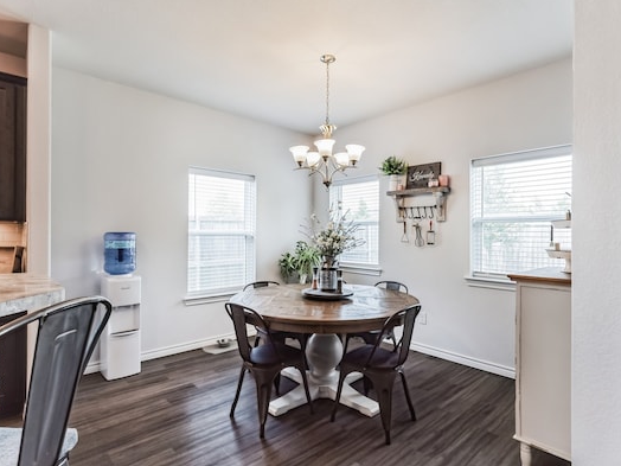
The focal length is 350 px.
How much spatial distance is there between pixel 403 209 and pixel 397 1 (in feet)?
7.59

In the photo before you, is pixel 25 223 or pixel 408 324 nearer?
pixel 408 324

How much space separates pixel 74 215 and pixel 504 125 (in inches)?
164

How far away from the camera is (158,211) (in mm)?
3893

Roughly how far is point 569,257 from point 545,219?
141cm

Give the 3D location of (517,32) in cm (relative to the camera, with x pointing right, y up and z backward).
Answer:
(154, 149, -253)

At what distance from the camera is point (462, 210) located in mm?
3594

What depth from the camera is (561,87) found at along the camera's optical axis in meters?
2.92

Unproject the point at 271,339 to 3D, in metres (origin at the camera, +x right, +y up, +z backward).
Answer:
(-0.26, -0.75, -2.49)

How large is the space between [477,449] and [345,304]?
4.10 feet

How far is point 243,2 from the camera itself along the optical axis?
7.55 feet

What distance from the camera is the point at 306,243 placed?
5.16 metres

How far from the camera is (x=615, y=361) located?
3.84ft

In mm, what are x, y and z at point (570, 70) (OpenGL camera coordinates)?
(2203, 1372, -2860)

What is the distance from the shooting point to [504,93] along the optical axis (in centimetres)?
328

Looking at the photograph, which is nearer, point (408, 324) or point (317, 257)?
point (408, 324)

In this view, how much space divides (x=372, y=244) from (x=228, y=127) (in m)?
2.35

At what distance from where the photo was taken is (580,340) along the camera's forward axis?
1.26 m

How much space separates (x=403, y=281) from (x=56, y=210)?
3601 mm

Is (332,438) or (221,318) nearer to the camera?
(332,438)

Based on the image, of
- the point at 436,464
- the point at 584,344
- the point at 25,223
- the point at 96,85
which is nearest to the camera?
the point at 584,344

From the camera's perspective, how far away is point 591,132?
123 cm

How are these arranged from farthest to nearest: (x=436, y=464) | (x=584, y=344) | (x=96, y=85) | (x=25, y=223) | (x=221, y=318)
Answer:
1. (x=221, y=318)
2. (x=96, y=85)
3. (x=25, y=223)
4. (x=436, y=464)
5. (x=584, y=344)
